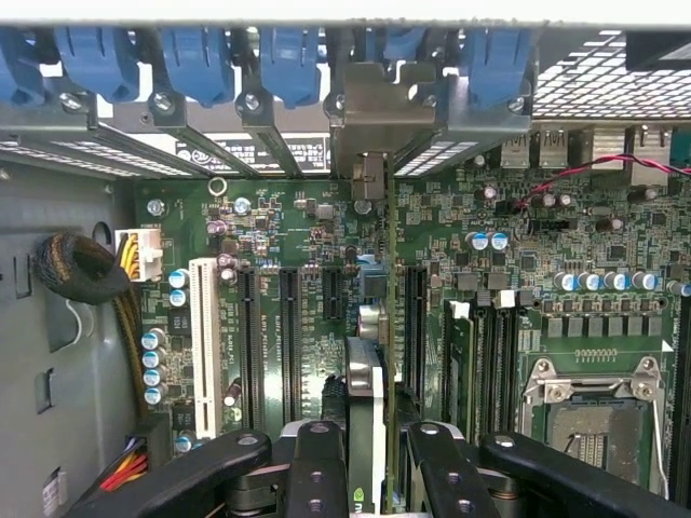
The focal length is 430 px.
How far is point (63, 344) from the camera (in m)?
0.16
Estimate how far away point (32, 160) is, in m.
0.13
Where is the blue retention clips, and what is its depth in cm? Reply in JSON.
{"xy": [286, 54], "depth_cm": 8.3}
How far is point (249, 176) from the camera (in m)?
0.20
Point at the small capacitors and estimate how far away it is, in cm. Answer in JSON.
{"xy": [478, 241], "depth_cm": 20.7}
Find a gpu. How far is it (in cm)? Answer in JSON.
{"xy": [368, 378], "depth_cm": 13.3}
